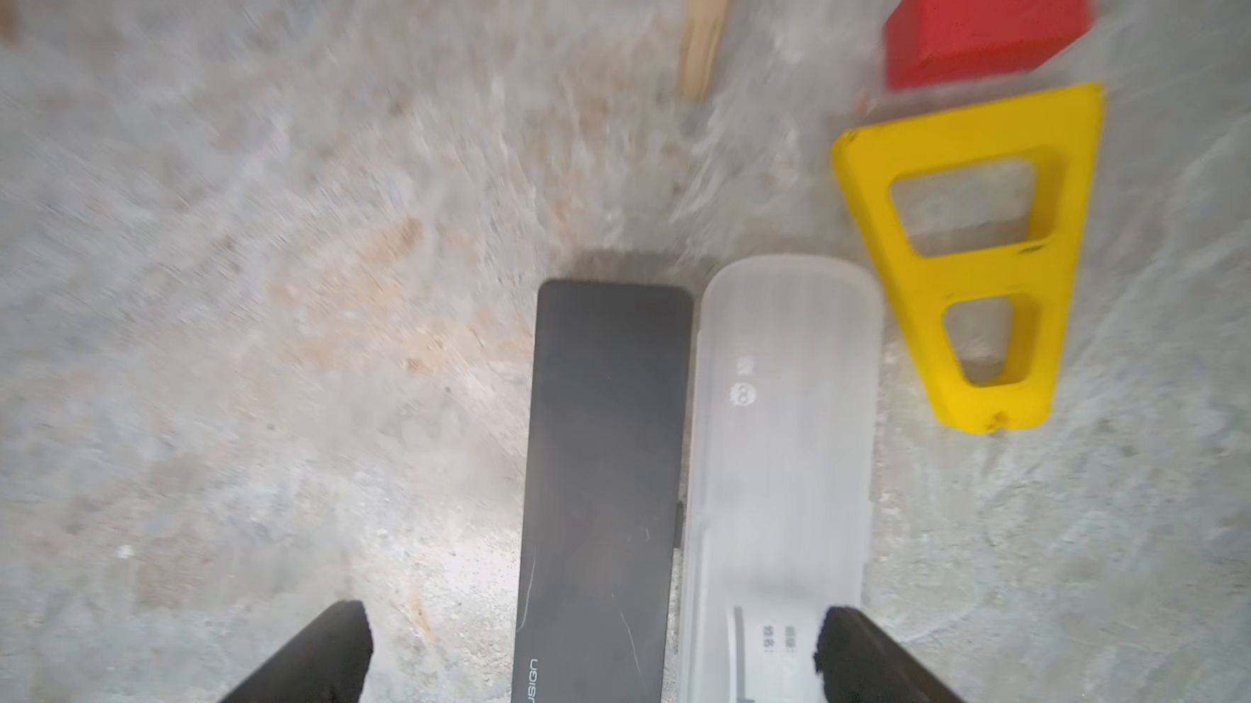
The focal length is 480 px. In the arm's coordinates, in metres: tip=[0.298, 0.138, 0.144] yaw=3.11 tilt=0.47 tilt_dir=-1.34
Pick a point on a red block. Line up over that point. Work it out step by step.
Red block: at (985, 14)
Going straight down, the gripper lands at: (627, 475)
Error right in the picture ≈ 0.136 m
Error up in the picture ≈ 0.172 m
Picture right, in the arm's axes = (cos(yaw), sin(yaw)) = (cos(3.11), sin(3.11)) = (-1.000, 0.032)
Picture up, in the arm's axes = (-sin(yaw), cos(yaw)) = (-0.032, -1.000)
Move = error right · picture right + error up · picture up = 0.136 · (-1.000, 0.032) + 0.172 · (-0.032, -1.000) = (-0.142, -0.168) m
Goal = tip + move = (0.298, 0.138) + (-0.142, -0.168) = (0.156, -0.030) m
Distance to move = √((-0.142)² + (-0.168)²) = 0.220 m
Lined up before moving (within 0.02 m)? 0.220 ≥ 0.02, so no
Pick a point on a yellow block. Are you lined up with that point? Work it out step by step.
Yellow block: at (975, 258)
Going straight down, the gripper lands at: (627, 475)
Error right in the picture ≈ 0.142 m
Error up in the picture ≈ 0.089 m
Picture right, in the arm's axes = (cos(yaw), sin(yaw)) = (cos(3.11), sin(3.11)) = (-1.000, 0.032)
Picture up, in the arm's axes = (-sin(yaw), cos(yaw)) = (-0.032, -1.000)
Move = error right · picture right + error up · picture up = 0.142 · (-1.000, 0.032) + 0.089 · (-0.032, -1.000) = (-0.145, -0.084) m
Goal = tip + move = (0.298, 0.138) + (-0.145, -0.084) = (0.153, 0.054) m
Distance to move = √((-0.145)² + (-0.084)²) = 0.168 m
Lined up (within 0.02 m)? 0.168 ≥ 0.02, so no
